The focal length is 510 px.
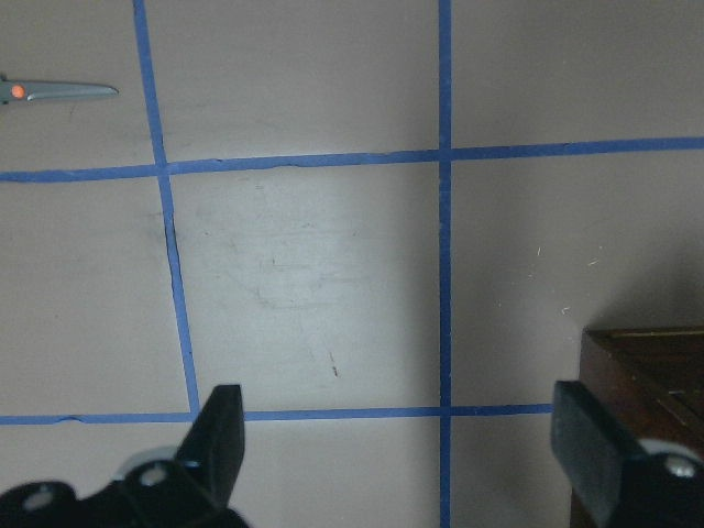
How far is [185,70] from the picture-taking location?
1.389 feet

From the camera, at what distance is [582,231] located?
17.12 inches

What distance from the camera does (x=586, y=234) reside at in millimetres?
435

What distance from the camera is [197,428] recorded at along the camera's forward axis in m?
0.11

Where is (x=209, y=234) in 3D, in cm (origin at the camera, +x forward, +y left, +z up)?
(45.0, 13.0, 2.5)

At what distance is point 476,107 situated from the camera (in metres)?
0.42

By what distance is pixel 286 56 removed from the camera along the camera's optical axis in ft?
1.37

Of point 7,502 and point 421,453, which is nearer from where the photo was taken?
point 7,502

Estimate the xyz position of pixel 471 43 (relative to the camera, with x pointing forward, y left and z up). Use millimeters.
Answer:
(410, -92, 177)

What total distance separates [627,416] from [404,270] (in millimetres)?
204

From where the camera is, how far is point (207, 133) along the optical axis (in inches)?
17.03

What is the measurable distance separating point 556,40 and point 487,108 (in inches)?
2.93

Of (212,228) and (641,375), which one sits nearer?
(641,375)

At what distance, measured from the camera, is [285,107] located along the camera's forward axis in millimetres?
426

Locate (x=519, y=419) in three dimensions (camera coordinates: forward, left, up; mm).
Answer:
(466, -149, -144)

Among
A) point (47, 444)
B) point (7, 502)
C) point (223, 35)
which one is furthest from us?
point (47, 444)

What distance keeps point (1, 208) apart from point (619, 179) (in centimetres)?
53.0

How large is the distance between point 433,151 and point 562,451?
326 mm

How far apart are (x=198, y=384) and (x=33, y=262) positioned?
18.3cm

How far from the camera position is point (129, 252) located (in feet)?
1.49

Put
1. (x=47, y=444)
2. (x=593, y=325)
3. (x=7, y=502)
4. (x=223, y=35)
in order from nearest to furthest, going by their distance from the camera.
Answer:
(x=7, y=502), (x=223, y=35), (x=593, y=325), (x=47, y=444)

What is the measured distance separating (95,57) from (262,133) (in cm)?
14.9
